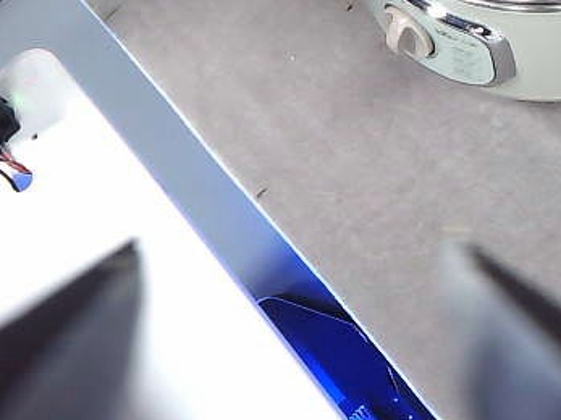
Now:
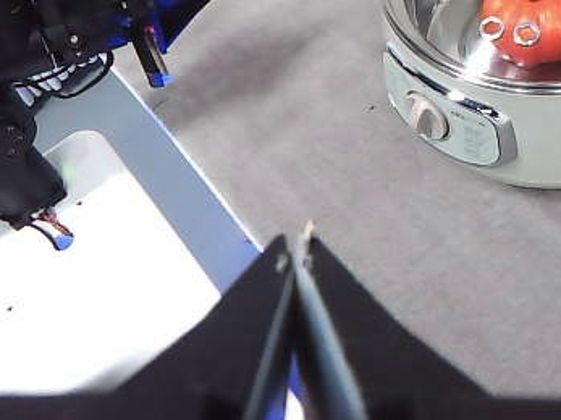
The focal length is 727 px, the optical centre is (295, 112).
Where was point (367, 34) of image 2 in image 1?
out of view
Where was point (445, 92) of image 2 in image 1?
[427, 8]
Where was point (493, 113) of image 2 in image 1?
[486, 32]
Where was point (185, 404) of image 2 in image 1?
on the gripper
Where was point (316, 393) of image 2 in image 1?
on the gripper
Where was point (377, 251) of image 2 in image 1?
[361, 178]
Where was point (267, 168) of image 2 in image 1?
[236, 87]
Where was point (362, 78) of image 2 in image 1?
out of view
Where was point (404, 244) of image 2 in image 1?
[391, 169]
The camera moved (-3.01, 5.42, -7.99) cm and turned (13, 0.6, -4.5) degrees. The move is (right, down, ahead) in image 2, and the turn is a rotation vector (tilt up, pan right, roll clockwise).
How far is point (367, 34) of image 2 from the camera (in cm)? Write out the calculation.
Match in image 1: out of view, so can't triangulate
Estimated depth: about 68.7 cm
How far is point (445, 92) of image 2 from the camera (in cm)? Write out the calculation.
Match in image 1: (427, 8)
Lens distortion: small
Without the rotation = (427, 8) rotated by (-13, -0.6, 4.5) degrees = (420, 184)
Parallax in y = 184 - 92 = 92 px
Pixels from centre = 184 - 112 = 72 px
Depth = (focal length * move down - pixels from centre * move ahead) / parallax = (727 * 5.42 - 72 * (-7.99)) / 92 = (3940.34 - (-575.28)) / 92 = 4515.62 / 92 = 49.1 cm
